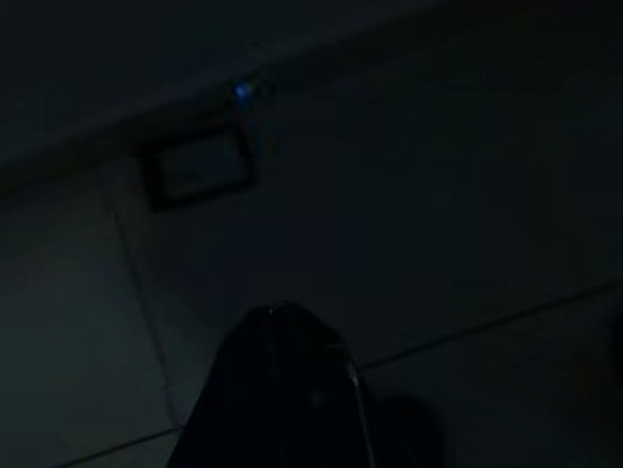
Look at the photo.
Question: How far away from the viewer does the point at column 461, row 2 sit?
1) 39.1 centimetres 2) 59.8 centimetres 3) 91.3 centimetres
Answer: 2) 59.8 centimetres

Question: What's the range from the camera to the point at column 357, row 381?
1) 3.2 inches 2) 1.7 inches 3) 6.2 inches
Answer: 1) 3.2 inches

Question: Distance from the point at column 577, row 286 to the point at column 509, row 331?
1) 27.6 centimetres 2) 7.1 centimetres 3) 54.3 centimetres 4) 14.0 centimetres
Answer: 2) 7.1 centimetres

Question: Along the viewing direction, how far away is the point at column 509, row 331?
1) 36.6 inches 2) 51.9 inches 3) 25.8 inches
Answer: 3) 25.8 inches

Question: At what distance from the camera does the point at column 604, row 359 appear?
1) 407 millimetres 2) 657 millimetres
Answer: 2) 657 millimetres

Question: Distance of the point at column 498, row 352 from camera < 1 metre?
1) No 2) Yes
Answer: 2) Yes

